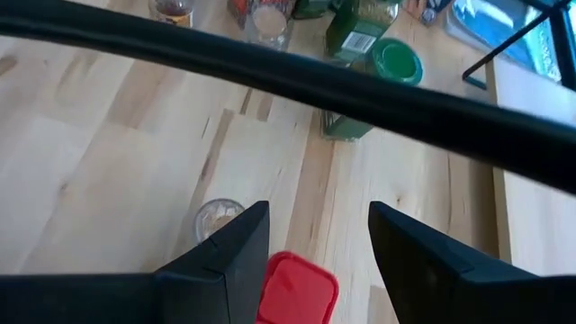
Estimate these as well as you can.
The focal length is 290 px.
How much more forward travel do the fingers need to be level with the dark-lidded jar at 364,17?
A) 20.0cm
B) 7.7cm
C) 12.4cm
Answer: A
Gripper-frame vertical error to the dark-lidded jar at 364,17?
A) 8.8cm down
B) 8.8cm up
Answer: B
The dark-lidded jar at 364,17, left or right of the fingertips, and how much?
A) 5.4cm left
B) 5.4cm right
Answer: B
